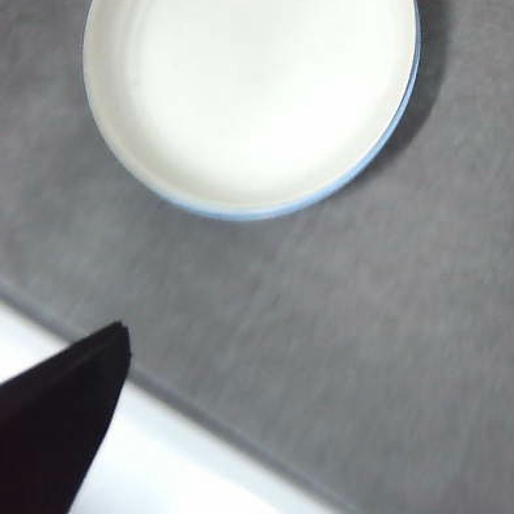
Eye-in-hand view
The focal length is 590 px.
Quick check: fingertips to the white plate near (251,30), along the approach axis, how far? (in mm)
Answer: 279 mm.
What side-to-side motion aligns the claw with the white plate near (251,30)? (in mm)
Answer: Left: 59 mm.
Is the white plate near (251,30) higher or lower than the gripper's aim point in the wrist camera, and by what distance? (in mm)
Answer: Up: 36 mm.
